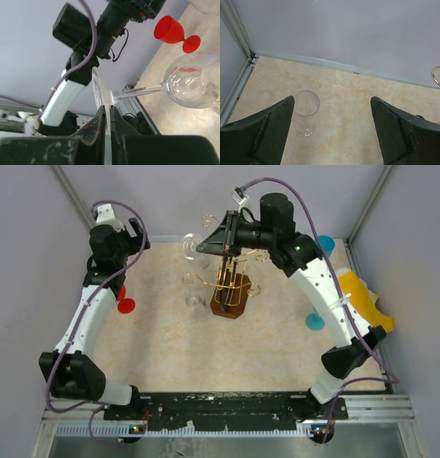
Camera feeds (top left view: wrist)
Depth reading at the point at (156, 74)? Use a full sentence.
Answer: The distance from the camera to the point at (156, 74) is 27.6 inches.
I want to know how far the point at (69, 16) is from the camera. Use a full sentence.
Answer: From the lens, the point at (69, 16) is about 10.8 inches away.
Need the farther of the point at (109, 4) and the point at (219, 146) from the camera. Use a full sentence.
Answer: Between the point at (109, 4) and the point at (219, 146), the one lying at greater depth is the point at (219, 146).
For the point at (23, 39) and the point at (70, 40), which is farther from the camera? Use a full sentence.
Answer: Of the point at (23, 39) and the point at (70, 40), the more distant from the viewpoint is the point at (23, 39).
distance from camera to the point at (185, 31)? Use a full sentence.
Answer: From where the picture was taken, the point at (185, 31) is about 24.3 inches away.
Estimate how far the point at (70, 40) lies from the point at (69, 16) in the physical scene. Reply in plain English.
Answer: Straight-line distance, the point at (69, 16) to the point at (70, 40): 2.0 inches.
